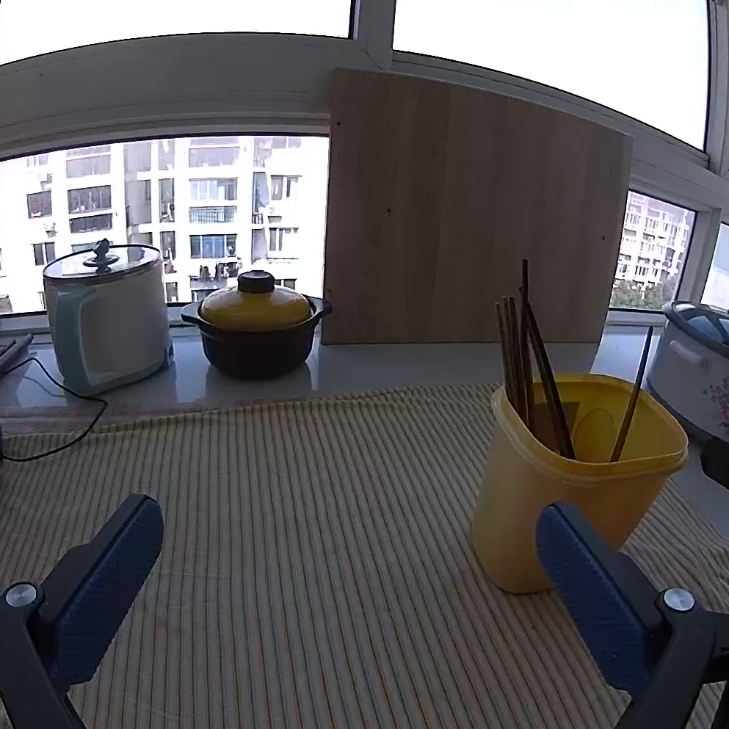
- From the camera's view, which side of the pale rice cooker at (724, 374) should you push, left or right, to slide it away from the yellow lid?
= left
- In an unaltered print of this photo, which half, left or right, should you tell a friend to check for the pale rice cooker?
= right
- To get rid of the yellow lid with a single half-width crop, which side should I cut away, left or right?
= left
